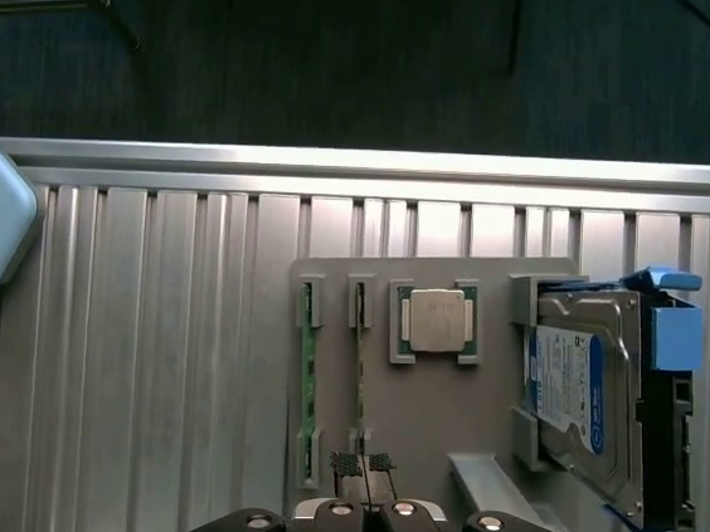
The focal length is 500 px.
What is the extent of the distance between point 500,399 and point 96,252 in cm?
32.1

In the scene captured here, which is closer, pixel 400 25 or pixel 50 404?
pixel 50 404

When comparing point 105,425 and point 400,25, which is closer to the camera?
point 105,425

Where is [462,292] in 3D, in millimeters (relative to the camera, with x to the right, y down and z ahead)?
(75, 18, 347)

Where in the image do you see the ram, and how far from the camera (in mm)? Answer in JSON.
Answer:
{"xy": [360, 376], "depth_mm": 350}

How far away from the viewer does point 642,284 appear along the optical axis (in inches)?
8.60

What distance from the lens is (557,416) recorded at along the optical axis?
0.956 feet

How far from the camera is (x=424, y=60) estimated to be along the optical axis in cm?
126.0

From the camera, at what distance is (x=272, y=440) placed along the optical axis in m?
0.358

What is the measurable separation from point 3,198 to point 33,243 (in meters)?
0.048

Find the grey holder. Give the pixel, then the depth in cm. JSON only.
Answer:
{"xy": [439, 408], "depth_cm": 35.5}

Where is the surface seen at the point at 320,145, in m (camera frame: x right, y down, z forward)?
(-0.087, -0.300, 1.239)

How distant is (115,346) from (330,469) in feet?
0.609

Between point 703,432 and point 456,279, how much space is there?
0.688 feet

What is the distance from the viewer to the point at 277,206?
374 millimetres

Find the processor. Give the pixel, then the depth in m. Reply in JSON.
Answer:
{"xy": [436, 320], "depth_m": 0.346}

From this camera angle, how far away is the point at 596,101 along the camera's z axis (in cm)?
125.8

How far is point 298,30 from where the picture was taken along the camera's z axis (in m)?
1.263

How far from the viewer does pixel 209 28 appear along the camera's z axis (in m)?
1.264

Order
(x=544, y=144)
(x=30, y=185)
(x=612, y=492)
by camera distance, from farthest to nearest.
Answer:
1. (x=544, y=144)
2. (x=30, y=185)
3. (x=612, y=492)
